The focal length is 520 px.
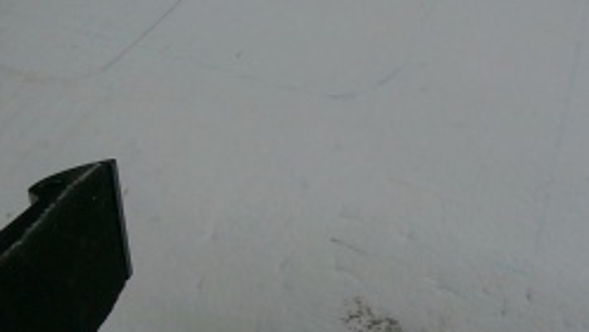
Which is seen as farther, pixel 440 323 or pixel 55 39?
pixel 55 39

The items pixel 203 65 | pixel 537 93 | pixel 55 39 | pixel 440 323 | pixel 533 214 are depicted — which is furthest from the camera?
pixel 55 39

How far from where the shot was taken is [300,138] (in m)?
0.213

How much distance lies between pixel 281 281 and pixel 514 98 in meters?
0.127

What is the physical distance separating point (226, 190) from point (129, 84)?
0.271ft

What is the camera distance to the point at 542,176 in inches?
7.53

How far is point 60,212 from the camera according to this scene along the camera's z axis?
7.4cm

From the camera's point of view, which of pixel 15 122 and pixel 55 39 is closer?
pixel 15 122

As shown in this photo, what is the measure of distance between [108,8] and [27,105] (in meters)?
0.077

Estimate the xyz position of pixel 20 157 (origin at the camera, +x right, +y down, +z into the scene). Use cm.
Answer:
(-11.5, -0.4, 22.1)

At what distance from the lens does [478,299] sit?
0.539 feet

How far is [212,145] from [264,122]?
24 millimetres

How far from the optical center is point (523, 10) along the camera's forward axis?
0.253m

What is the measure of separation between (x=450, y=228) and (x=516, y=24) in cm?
12.5

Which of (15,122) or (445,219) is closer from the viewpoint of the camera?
(445,219)

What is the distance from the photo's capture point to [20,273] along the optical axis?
0.065 metres

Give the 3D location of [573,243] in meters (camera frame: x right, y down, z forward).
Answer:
(0.096, 0.027, 0.173)

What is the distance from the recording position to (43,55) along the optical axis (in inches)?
10.35

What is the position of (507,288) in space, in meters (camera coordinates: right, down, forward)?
(0.069, 0.040, 0.166)

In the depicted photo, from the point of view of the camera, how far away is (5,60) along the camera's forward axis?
264mm

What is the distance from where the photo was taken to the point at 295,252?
181 mm

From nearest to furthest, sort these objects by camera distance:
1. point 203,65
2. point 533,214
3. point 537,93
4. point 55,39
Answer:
1. point 533,214
2. point 537,93
3. point 203,65
4. point 55,39

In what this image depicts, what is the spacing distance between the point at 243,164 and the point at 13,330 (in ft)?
0.479
